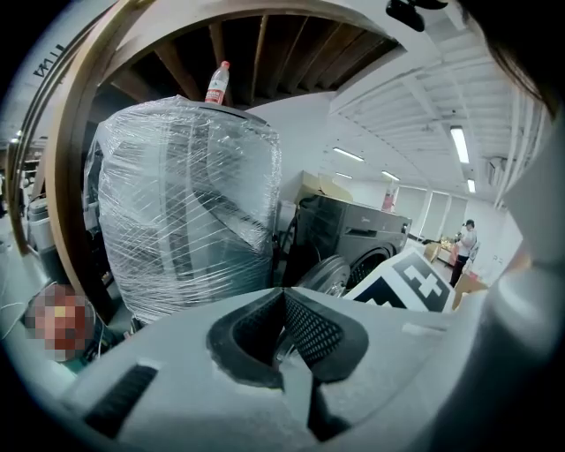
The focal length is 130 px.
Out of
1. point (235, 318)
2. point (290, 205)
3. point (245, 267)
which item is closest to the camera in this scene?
point (235, 318)

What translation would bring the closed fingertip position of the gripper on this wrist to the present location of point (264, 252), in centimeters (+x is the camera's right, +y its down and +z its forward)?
(-7.2, 5.7, 35.8)

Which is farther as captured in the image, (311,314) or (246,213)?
(246,213)

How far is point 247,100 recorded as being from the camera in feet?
3.829

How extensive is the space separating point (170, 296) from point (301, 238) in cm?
78.7

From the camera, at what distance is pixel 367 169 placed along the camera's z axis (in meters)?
4.780

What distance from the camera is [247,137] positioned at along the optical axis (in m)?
0.329

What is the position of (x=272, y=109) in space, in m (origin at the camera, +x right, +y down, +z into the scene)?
(-0.128, -1.442, 1.395)

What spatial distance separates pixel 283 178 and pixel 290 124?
0.741 meters

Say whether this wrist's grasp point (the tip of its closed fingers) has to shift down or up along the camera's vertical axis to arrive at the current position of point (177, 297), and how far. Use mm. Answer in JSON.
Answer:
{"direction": "down", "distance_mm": 202}

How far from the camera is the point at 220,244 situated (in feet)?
1.194

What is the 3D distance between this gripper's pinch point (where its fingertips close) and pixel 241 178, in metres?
0.329

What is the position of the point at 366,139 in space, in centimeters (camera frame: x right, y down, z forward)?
(215.2, -212.7, 274.7)

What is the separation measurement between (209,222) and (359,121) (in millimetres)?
3419

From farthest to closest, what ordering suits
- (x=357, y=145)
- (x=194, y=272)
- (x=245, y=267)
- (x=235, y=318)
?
(x=357, y=145) → (x=245, y=267) → (x=194, y=272) → (x=235, y=318)

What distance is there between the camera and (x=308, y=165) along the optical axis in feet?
6.048

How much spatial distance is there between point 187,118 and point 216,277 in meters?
0.461

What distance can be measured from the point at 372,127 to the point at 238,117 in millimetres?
3414

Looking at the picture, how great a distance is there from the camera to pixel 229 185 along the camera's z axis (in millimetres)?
345

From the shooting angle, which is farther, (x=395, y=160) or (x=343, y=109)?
(x=395, y=160)

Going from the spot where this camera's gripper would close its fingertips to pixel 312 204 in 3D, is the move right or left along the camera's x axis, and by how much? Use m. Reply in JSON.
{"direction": "right", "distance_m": 0.173}

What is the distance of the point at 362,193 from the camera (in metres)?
5.925

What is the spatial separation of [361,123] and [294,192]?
92.33 inches

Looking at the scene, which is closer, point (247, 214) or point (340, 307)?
point (340, 307)

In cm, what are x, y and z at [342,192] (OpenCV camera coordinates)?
(70.4, -35.3, 145.7)

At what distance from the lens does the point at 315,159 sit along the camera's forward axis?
72.61 inches

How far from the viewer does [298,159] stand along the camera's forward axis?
1.761 metres
